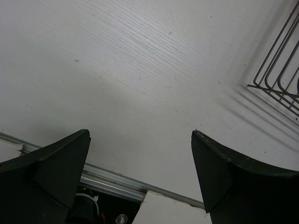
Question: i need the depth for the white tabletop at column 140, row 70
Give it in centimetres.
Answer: 27.3 cm

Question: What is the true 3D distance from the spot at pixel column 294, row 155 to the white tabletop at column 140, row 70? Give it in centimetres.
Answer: 38.7 cm

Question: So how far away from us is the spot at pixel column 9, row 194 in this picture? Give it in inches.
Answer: 2.5 in

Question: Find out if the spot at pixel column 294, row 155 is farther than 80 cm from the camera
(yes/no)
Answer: no

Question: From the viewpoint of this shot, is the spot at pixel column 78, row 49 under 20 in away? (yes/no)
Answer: yes

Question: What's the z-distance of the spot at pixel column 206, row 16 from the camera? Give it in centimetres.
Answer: 28.3 cm

